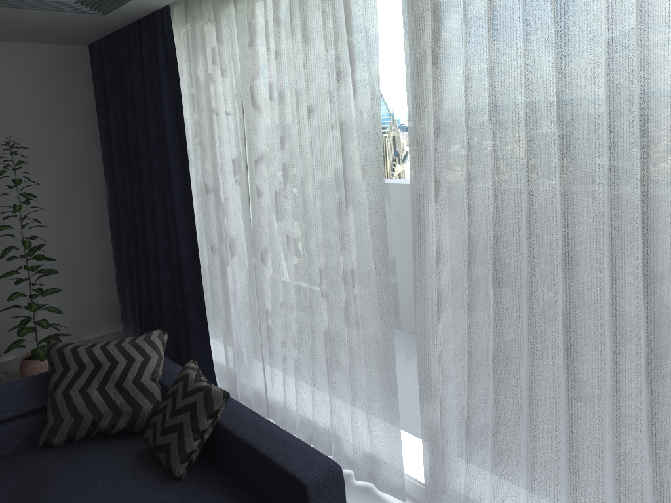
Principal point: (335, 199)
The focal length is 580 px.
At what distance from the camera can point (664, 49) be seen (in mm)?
1536

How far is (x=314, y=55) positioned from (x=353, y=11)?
313 mm

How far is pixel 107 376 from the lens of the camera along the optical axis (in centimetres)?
279

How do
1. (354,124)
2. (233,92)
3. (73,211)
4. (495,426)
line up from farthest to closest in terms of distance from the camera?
(73,211) > (233,92) > (354,124) > (495,426)

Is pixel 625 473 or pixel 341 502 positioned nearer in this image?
pixel 625 473

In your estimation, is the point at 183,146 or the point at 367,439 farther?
the point at 183,146

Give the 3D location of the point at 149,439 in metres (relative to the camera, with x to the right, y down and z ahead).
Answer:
(-0.83, 1.06, 2.57)

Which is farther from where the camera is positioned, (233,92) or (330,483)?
(233,92)

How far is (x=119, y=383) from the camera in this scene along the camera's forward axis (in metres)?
2.79

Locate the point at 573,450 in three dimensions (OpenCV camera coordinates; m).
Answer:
(0.75, 0.79, 1.83)

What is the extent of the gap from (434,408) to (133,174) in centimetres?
293

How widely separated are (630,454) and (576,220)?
28.4 inches

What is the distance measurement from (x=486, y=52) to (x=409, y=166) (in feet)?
2.13

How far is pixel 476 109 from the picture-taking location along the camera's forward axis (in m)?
2.01

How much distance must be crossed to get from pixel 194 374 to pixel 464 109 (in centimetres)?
167

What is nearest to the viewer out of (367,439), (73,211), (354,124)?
(354,124)

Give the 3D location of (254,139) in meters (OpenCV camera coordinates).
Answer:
(-0.43, -0.32, 3.08)

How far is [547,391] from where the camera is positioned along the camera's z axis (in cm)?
194

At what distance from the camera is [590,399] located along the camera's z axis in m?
1.81

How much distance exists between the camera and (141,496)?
89.4 inches

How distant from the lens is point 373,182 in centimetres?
252

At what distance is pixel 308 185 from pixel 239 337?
128 cm

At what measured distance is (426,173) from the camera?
2208 mm
